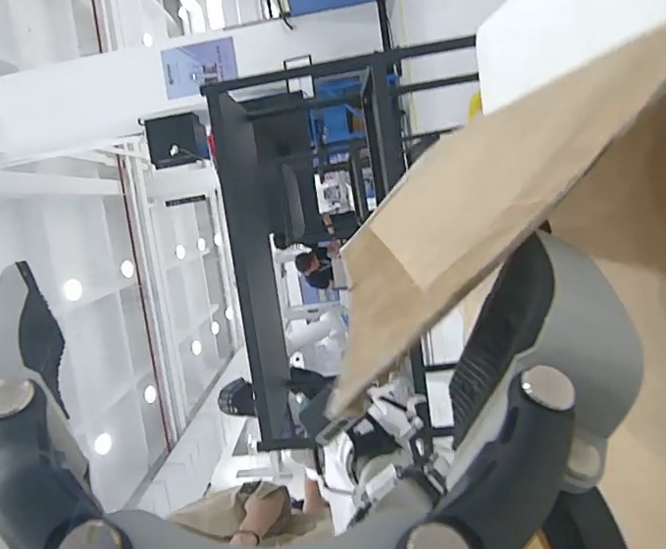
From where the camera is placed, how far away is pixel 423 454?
0.469 meters

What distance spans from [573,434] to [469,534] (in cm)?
2.8

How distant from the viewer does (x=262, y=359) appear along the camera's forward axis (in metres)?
0.985

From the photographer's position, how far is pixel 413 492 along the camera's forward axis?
1.464ft

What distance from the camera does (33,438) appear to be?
0.071 m

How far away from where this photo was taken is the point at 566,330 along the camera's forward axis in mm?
81

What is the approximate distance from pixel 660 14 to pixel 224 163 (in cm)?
77.1

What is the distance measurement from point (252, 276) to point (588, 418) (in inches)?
38.08

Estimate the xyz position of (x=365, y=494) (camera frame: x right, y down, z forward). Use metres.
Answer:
(0.030, 0.204, 0.465)

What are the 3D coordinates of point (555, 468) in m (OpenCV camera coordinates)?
(0.030, 0.026, 0.069)

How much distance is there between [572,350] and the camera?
0.080 metres

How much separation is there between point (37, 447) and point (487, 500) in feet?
0.209

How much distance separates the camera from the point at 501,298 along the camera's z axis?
99 mm

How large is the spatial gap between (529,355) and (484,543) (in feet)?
0.095

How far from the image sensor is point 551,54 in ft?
1.625

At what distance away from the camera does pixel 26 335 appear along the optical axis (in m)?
0.093

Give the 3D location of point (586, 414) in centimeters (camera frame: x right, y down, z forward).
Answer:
(4.0, 2.2, 8.0)
